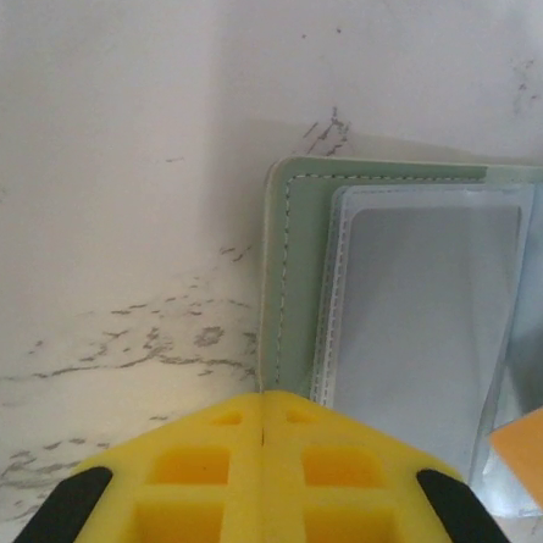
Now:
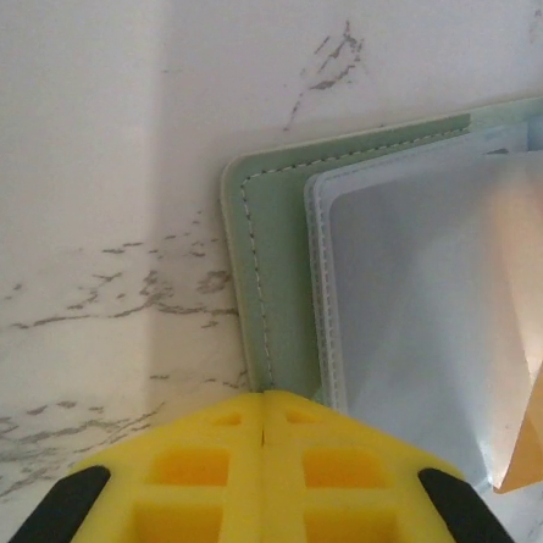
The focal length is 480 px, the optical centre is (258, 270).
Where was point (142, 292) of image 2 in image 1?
[145, 346]
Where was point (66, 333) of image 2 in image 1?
[79, 381]
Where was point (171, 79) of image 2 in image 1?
[174, 167]
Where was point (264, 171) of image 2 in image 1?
moved
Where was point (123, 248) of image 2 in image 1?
[130, 309]
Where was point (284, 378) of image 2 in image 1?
moved
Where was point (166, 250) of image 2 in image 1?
[167, 310]
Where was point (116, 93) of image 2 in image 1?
[126, 181]
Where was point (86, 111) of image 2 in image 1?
[100, 197]
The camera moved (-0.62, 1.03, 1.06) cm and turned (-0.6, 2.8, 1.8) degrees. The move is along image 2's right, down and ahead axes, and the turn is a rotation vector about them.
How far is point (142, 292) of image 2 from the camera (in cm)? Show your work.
In image 1: (145, 346)
Lens distortion: small
Corrected for the turn = (145, 346) rotated by (0.6, -2.8, -1.8) degrees = (123, 346)
Shift in y = 346 − 292 = 54 px
Pixels from centre = 346 − 270 = 76 px
Depth = (focal length × move down − pixels from centre × move ahead) ÷ shift = (480 × 1.03 − 76 × 1.06) ÷ 54 = (494.4 − 80.56) ÷ 54 = 413.84 ÷ 54 = 7.7 cm
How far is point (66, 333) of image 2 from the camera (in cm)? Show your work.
In image 1: (79, 381)
Lens distortion: small
Corrected for the turn = (79, 381) rotated by (0.6, -2.8, -1.8) degrees = (56, 384)
Shift in y = 384 − 333 = 51 px
Pixels from centre = 384 − 270 = 114 px
Depth = (focal length × move down − pixels from centre × move ahead) ÷ shift = (480 × 1.03 − 114 × 1.06) ÷ 51 = (494.4 − 120.84) ÷ 51 = 373.56 ÷ 51 = 7.3 cm
